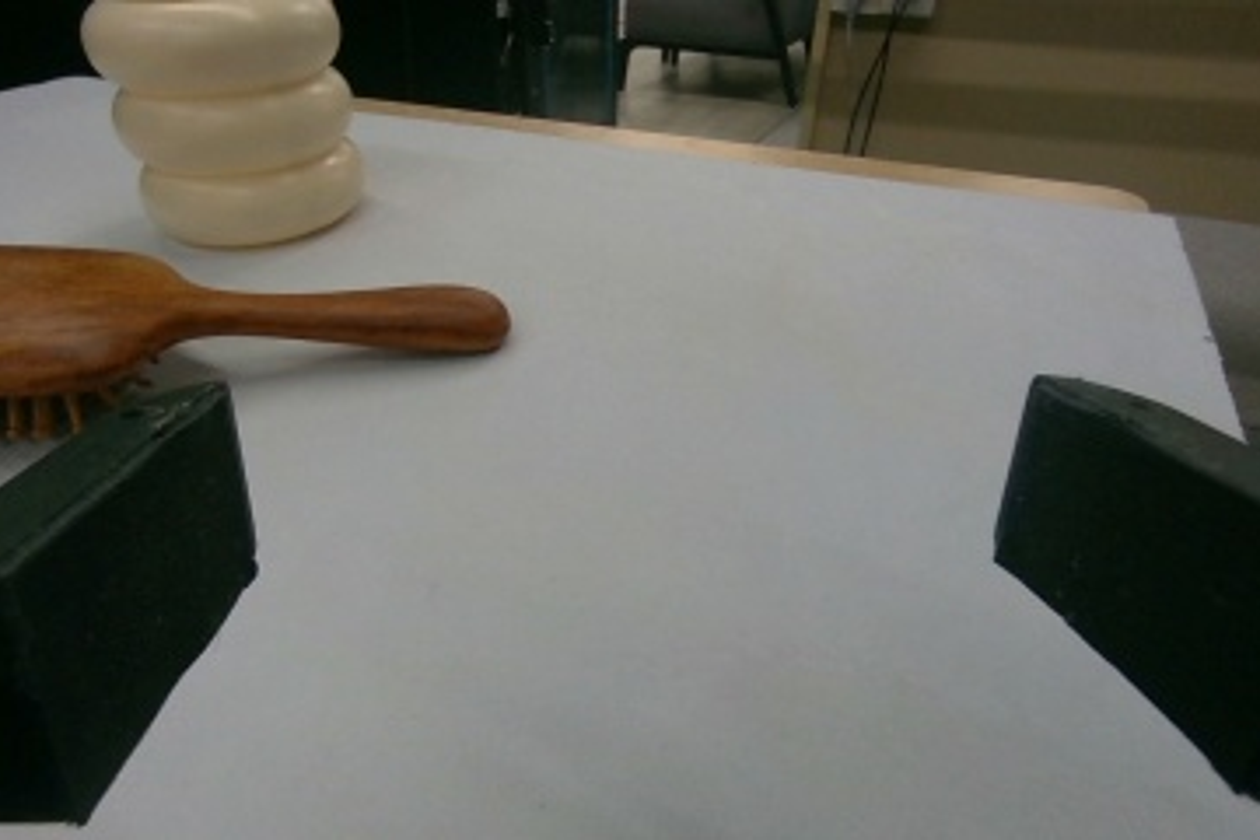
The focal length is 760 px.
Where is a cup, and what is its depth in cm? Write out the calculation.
Location: (229, 117)
Endpoints: (116, 132), (352, 100)
Apparent size = √((352 − 116)² + (132 − 100)²) = 238 px
Actual size ≈ 9.9 cm
Distance from the camera = focal length × actual size / apparent size = 760 × 9.9 / 238 = 31.6 cm
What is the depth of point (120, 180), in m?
0.431
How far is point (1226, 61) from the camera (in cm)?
113.7
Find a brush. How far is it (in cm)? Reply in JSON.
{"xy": [92, 323], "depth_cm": 21.8}
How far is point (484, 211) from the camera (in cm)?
37.5
